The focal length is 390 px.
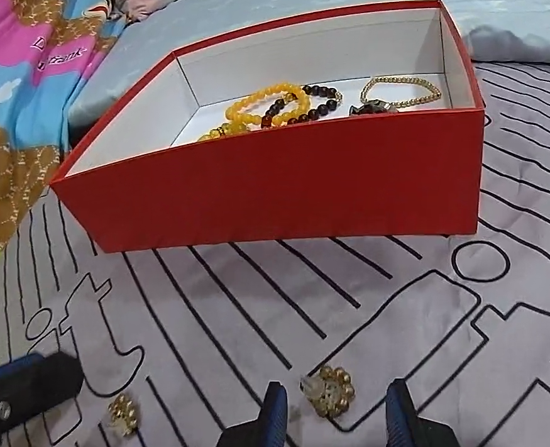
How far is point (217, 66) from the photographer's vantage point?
1.078 feet

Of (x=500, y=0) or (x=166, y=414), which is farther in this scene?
(x=500, y=0)

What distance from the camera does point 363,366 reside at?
0.451ft

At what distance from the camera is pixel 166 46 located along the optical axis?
46.3cm

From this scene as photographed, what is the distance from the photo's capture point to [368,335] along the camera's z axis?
14.5cm

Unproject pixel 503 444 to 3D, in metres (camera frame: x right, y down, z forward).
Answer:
(0.076, 0.072, 0.098)

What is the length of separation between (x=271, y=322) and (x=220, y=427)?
0.165 ft

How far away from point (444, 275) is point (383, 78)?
194 mm

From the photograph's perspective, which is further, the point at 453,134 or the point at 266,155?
the point at 266,155

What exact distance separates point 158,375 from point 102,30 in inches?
27.83

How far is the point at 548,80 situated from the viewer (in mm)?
238

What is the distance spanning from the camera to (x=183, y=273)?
20.6cm

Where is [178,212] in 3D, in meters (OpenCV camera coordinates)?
(-0.050, -0.007, 0.200)

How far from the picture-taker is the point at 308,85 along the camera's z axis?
304mm

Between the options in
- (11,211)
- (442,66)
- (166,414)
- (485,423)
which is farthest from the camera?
(11,211)

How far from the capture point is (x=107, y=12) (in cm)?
68.0

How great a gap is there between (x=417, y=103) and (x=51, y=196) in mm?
352

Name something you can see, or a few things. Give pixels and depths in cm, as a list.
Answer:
- box [284,190]: 17.1 cm
